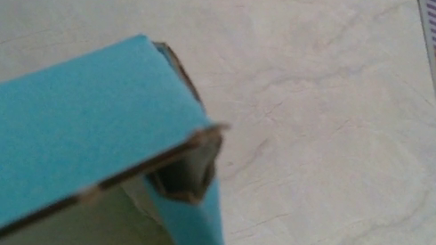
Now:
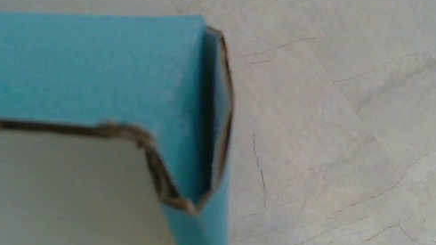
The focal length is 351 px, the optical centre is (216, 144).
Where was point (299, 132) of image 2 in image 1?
out of view
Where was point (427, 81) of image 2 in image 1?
[370, 242]
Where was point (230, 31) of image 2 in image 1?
[224, 213]
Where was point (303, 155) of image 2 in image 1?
out of view
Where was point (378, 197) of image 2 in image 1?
out of view
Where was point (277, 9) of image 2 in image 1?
[260, 193]
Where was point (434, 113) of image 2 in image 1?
out of view
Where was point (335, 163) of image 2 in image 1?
out of view
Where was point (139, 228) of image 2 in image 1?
out of view
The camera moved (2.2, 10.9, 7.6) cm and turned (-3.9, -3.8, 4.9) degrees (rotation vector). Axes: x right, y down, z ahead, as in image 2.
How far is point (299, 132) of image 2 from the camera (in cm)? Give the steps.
In image 1: out of view, so can't triangulate
Estimated depth ≈ 23.2 cm
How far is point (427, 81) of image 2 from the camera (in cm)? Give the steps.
In image 1: (370, 242)
Lens distortion: small
With the camera's turn undone = (370, 242) rotated by (3.9, 3.8, -4.9) degrees = (403, 205)
Shift in y = 205 − 81 = 124 px
Pixels from centre = 205 − 144 = 61 px
Depth = (focal length × move down − pixels from centre × move ahead) / shift = (351 × 10.9 − 61 × 7.6) / 124 = (3825.9 − 463.6) / 124 = 3362.3 / 124 = 27.1 cm
